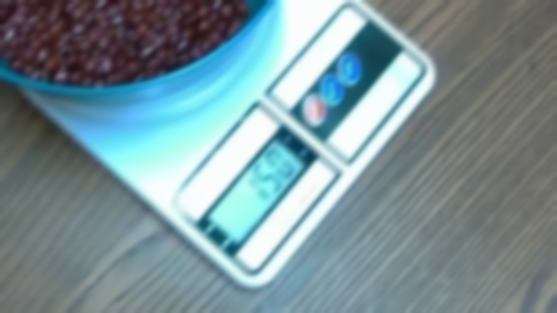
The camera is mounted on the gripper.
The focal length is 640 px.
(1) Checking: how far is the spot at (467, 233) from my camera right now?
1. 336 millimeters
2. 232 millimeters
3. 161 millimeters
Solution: 1
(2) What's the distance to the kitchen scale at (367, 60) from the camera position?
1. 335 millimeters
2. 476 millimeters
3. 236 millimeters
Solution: 1
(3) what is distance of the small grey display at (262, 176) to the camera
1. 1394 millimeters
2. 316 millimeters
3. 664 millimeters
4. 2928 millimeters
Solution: 2
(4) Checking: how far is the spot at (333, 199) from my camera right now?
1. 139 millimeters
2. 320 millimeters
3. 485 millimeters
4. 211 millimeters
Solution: 2
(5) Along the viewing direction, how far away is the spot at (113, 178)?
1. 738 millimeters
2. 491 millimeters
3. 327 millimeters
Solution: 3
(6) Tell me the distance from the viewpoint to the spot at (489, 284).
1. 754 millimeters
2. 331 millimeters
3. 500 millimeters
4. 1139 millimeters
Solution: 2
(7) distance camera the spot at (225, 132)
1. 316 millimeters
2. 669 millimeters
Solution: 1
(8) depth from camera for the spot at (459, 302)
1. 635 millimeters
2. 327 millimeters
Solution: 2
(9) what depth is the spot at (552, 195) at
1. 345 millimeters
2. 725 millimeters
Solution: 1
